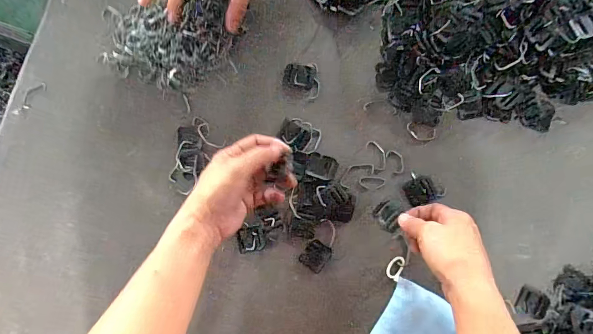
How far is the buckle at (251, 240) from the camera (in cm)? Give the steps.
Edges: (236, 238), (266, 238)
Actual size ≈ 3.5 cm
Apparent size = 266 − 236 = 30 px
Focal length ≈ 370 px
Depth = focal length × actual size / apparent size = 370 × 3.5 / 30 = 43.2 cm
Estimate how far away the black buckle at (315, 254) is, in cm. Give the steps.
Edges: (325, 244), (309, 269)
Actual size ≈ 3.5 cm
Apparent size = √((325 − 309)² + (269 − 244)²) = 30 px
Depth = focal length × actual size / apparent size = 370 × 3.5 / 30 = 43.2 cm
